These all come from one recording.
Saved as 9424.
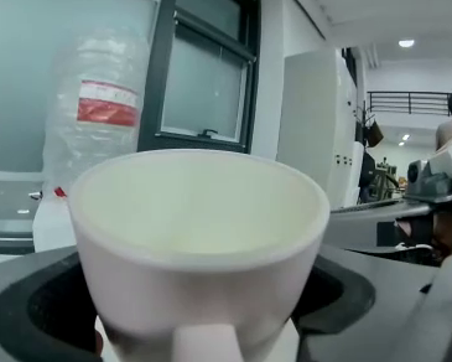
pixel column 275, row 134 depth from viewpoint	1441 millimeters.
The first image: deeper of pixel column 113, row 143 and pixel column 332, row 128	Pixel column 332, row 128.
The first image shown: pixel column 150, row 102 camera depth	902 millimeters.
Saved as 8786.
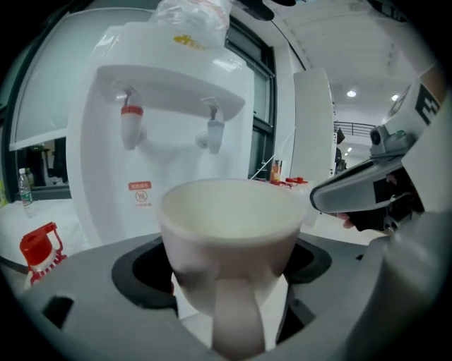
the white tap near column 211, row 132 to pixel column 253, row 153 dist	1264 millimeters.
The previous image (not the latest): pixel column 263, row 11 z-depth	1358 millimeters.
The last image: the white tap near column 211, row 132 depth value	174 millimeters.
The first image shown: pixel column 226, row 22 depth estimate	1322 millimeters.
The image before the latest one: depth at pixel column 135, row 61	378 millimeters.
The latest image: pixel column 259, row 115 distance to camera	1131 millimeters.
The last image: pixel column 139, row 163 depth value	128 millimeters.
